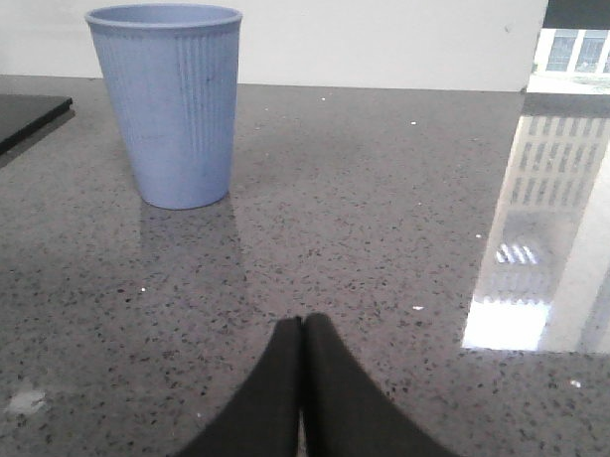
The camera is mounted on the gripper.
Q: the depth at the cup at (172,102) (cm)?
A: It's roughly 25.3 centimeters from the lens.
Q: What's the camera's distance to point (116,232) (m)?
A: Looks like 0.271 meters.
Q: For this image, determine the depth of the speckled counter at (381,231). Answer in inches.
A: The depth is 11.1 inches.
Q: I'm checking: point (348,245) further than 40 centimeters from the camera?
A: No.
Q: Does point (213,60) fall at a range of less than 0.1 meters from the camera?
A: No.
